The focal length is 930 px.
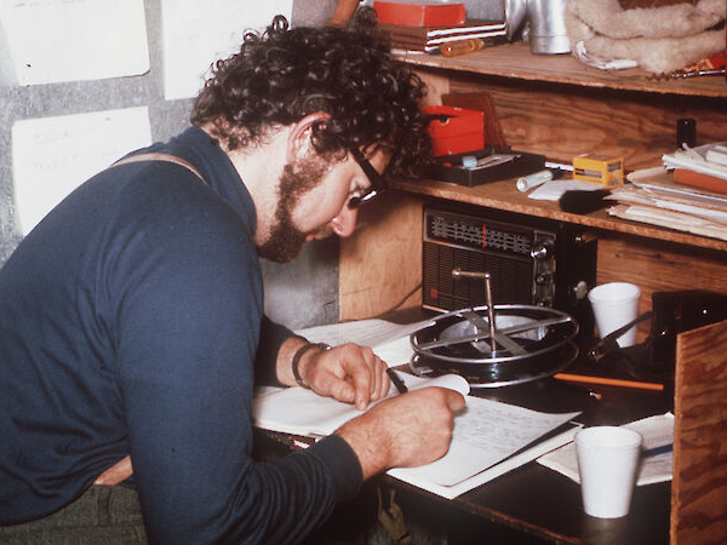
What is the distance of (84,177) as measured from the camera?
1.82 m

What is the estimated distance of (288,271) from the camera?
7.28 ft

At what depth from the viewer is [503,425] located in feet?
5.10

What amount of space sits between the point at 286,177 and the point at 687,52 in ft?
2.50

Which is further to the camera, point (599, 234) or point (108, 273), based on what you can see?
point (599, 234)

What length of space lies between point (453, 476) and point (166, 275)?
0.55m

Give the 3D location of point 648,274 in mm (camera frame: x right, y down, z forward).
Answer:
(648, 4, 2128)

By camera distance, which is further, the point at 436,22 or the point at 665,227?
the point at 436,22

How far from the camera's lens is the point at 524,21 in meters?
2.13

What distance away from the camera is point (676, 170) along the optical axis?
1.69 meters

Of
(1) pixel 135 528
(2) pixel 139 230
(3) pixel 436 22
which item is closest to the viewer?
(2) pixel 139 230

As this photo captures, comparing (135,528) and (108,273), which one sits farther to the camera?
(135,528)

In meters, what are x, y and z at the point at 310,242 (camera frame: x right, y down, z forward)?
(-0.13, -0.07, 2.25)

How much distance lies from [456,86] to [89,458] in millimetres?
1393

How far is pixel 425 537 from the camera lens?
93.3 inches

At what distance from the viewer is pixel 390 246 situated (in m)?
2.40

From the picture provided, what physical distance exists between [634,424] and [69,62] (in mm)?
1218

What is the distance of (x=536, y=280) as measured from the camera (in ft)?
6.66

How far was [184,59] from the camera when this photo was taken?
6.29 ft

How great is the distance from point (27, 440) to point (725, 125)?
1.47 metres

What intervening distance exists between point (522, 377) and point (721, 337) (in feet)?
1.93

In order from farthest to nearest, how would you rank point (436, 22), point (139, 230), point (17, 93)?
point (436, 22) → point (17, 93) → point (139, 230)

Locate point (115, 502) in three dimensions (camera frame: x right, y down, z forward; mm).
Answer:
(-374, 347, 1404)
